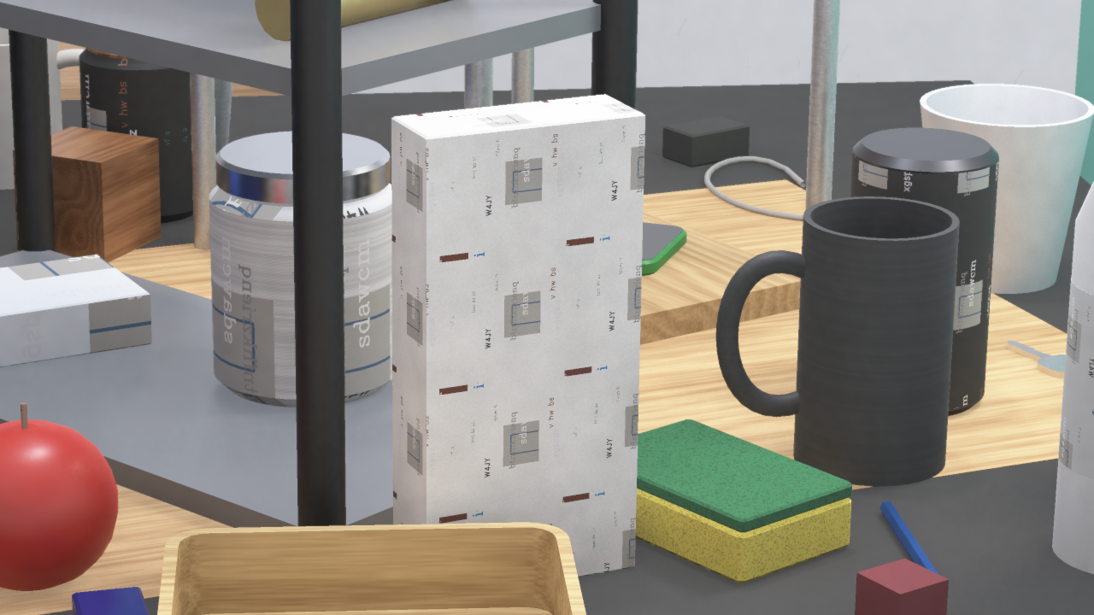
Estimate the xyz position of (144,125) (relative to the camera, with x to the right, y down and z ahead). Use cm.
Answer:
(-21.9, -9.9, 160.1)

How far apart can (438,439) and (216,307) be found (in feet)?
0.76

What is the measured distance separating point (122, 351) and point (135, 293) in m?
0.03

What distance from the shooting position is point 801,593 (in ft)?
3.80

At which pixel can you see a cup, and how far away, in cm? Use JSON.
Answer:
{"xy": [1023, 170], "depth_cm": 149.3}

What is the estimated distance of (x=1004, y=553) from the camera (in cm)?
119.7

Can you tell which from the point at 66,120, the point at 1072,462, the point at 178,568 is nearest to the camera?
the point at 178,568

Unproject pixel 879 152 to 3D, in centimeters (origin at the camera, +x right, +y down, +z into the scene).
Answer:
(14.9, -7.0, 132.0)

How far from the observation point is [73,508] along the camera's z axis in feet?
3.68

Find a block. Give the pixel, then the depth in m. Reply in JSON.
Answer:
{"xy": [705, 141], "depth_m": 1.751}

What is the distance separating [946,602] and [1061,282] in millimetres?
466

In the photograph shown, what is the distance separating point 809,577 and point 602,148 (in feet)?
0.64

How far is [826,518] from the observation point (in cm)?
118.5

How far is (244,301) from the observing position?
1303 mm

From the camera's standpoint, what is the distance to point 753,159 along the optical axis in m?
1.76

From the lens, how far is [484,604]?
1132 mm

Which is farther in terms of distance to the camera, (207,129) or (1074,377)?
(207,129)

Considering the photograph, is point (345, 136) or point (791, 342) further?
point (791, 342)

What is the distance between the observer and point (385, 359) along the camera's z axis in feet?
4.36
